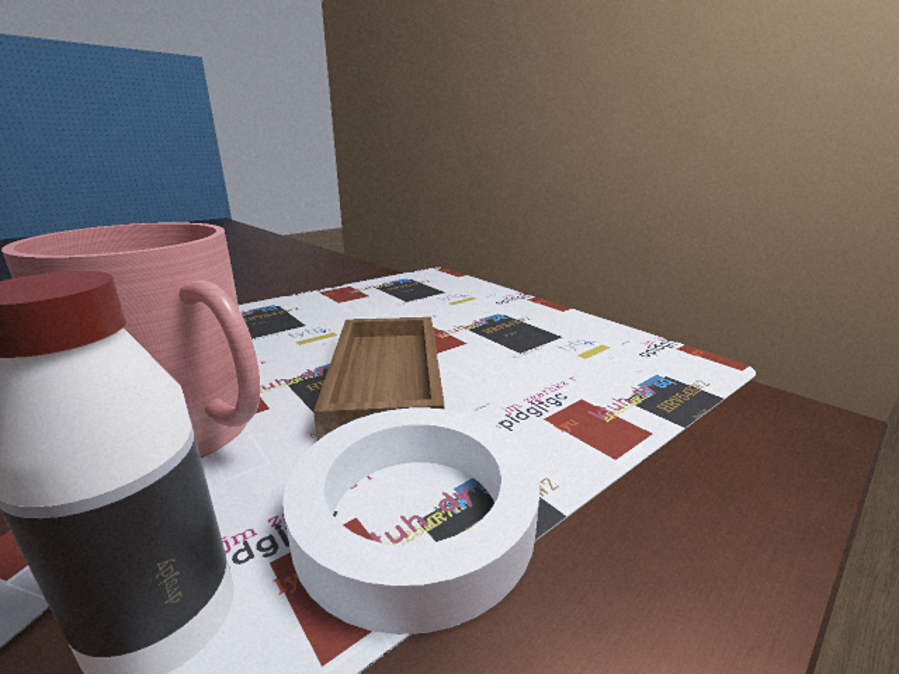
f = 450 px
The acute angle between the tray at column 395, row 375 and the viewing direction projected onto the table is 5 degrees.
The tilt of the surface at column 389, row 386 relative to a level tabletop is 0 degrees.
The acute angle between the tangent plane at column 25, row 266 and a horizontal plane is 90 degrees.
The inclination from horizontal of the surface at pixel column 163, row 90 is 90 degrees.
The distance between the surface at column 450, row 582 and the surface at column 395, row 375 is 7 inches.
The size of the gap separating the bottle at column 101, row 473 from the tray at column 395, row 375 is 3 inches.
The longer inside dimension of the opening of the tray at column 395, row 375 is 5 inches.
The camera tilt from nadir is 67 degrees.
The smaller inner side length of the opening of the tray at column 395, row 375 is 2 inches.
